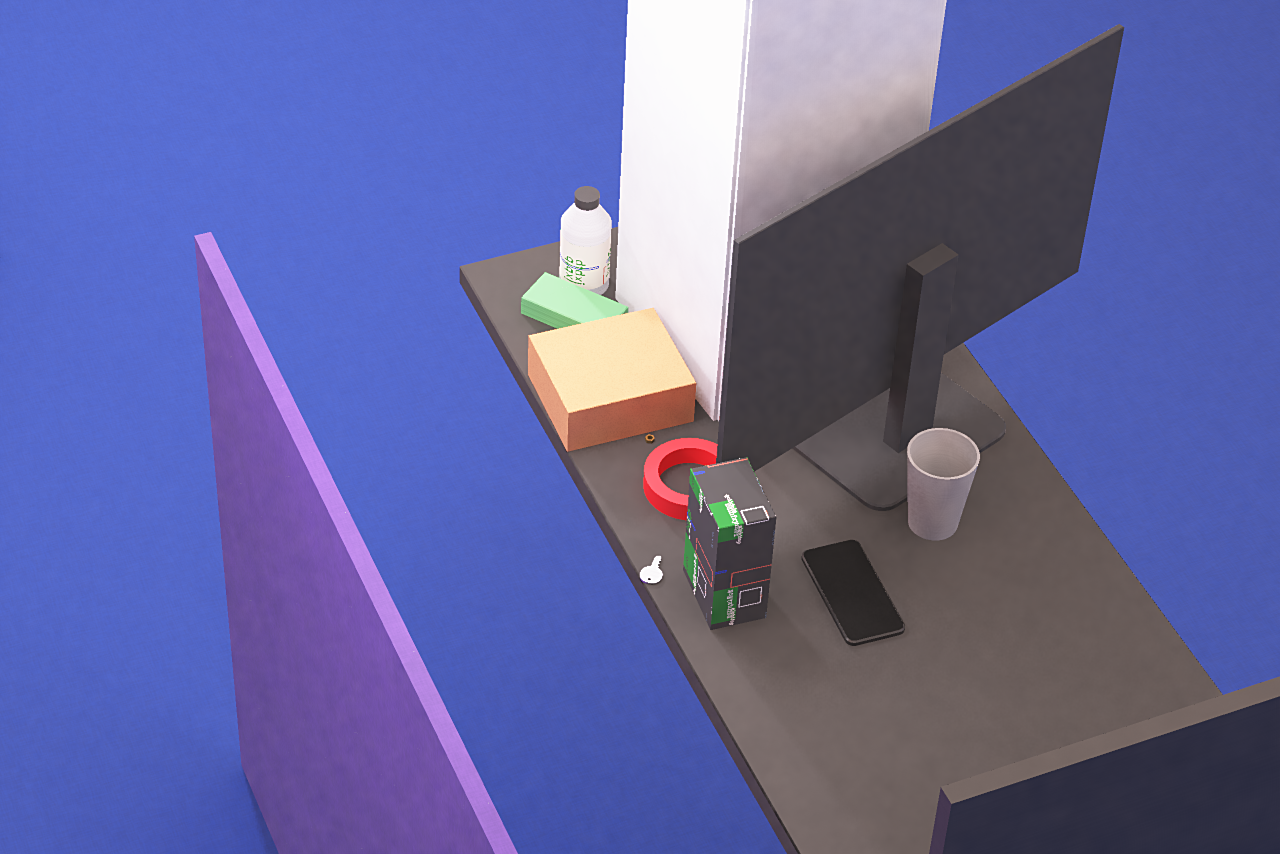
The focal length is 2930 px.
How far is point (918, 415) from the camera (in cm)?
332.7
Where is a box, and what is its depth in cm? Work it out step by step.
Location: (729, 543)
Edge pixels: (723, 626), (735, 460)
Size in pixels = sqrt((735 - 723)^2 + (626 - 460)^2) = 166 px
Real size: about 18.3 cm
Depth = focal length * real size / size in pixels = 2930 * 18.3 / 166 = 323.0 cm
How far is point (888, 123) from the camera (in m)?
3.20
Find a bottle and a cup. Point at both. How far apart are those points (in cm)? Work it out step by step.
Bottle: at (586, 242), depth: about 346.7 cm
Cup: at (939, 481), depth: about 318.2 cm
Gap in the image plane: about 47.8 cm
Depth gap = 346.7 - 318.2 = 28.5 cm
Total distance = sqrt(gap in the image plane^2 + depth gap^2) = sqrt(47.8^2 + 28.5^2) = 55.7 cm
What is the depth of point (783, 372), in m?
3.12
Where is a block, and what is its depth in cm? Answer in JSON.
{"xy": [566, 303], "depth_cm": 348.1}
